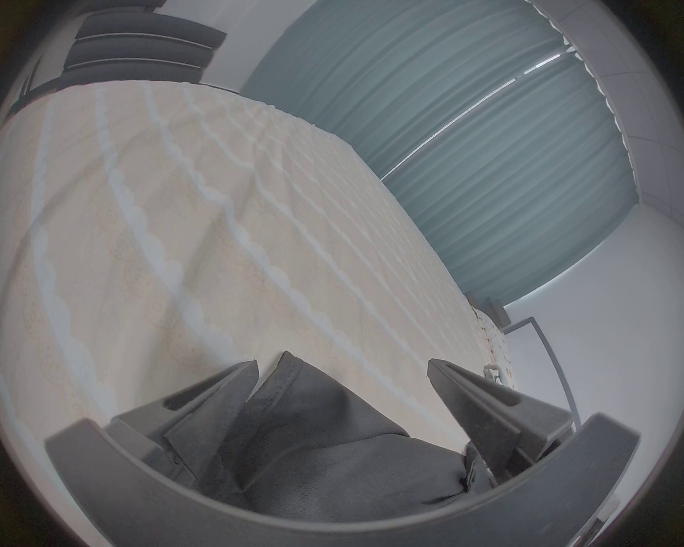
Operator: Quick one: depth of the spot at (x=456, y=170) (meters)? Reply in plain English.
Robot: Along the camera's viewing axis, the spot at (x=456, y=170) is 1.120 meters out.
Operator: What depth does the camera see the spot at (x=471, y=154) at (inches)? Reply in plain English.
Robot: In this image, the depth of the spot at (x=471, y=154) is roughly 40.2 inches.
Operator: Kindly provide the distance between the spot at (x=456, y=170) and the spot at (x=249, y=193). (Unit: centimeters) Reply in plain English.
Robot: The 3D distance between the spot at (x=456, y=170) and the spot at (x=249, y=193) comes to 149.1 centimeters.
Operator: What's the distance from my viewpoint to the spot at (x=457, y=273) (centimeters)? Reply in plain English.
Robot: From the lens, the spot at (x=457, y=273) is about 151.5 centimeters away.
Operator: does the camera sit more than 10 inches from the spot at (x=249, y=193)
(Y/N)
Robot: N
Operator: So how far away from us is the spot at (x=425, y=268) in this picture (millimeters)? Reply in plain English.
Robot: Along the camera's viewing axis, the spot at (x=425, y=268) is 618 millimeters out.
